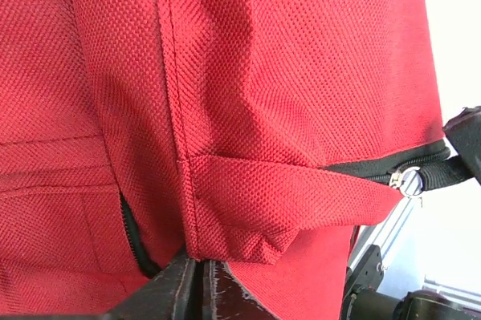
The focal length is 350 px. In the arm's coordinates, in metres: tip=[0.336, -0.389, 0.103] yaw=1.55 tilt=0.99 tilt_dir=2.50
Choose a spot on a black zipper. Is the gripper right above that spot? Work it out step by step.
Black zipper: at (128, 222)
Spot straight below the gripper: (202, 249)
Gap right in the picture ≈ -0.028 m
Gap up in the picture ≈ 0.013 m
Picture right, in the arm's axes = (cos(yaw), sin(yaw)) = (cos(1.55), sin(1.55)) = (0.021, 1.000)
Picture up, in the arm's axes = (-sin(yaw), cos(yaw)) = (-1.000, 0.021)
Move = gap right × picture right + gap up × picture up = -0.028 × (0.021, 1.000) + 0.013 × (-1.000, 0.021) = (-0.014, -0.028) m
Target = tip + move = (0.336, -0.389) + (-0.014, -0.028) = (0.322, -0.417) m
Distance to move = √((-0.014)² + (-0.028)²) = 0.031 m
Lined up (within 0.02 m)? 0.031 ≥ 0.02, so no
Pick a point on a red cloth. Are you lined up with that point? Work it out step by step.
Red cloth: at (183, 103)
Spot straight below the gripper: (202, 249)
Gap right in the picture ≈ -0.029 m
Gap up in the picture ≈ 0.055 m
Picture right, in the arm's axes = (cos(yaw), sin(yaw)) = (cos(1.55), sin(1.55)) = (0.021, 1.000)
Picture up, in the arm's axes = (-sin(yaw), cos(yaw)) = (-1.000, 0.021)
Move = gap right × picture right + gap up × picture up = -0.029 × (0.021, 1.000) + 0.055 × (-1.000, 0.021) = (-0.056, -0.028) m
Target = tip + move = (0.336, -0.389) + (-0.056, -0.028) = (0.280, -0.417) m
Distance to move = √((-0.056)² + (-0.028)²) = 0.063 m
Lined up (within 0.02 m)? 0.063 ≥ 0.02, so no
